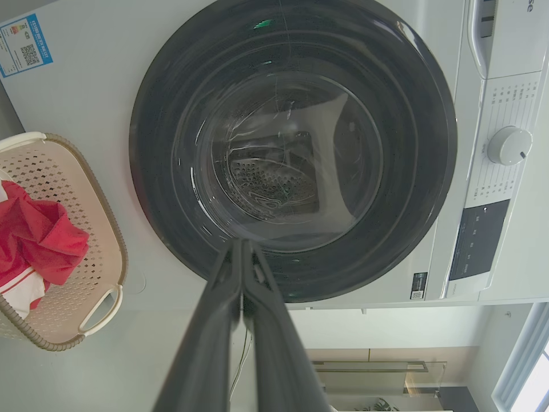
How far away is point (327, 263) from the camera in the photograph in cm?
44.0

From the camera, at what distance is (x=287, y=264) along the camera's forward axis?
1.477 feet

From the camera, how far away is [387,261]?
418 mm

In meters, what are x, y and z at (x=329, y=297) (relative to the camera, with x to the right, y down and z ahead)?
(0.083, 0.140, 0.444)

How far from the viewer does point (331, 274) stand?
0.44m

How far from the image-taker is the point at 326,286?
43.7 cm

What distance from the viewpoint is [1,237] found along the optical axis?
0.28 meters

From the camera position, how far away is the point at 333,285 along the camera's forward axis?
0.43 m

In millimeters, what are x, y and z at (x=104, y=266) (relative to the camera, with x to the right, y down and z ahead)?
(-264, 96, 417)

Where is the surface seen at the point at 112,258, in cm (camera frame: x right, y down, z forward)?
(-25.0, 8.2, 41.5)

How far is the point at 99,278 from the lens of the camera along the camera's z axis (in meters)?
0.42

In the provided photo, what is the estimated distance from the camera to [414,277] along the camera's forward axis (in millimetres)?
447
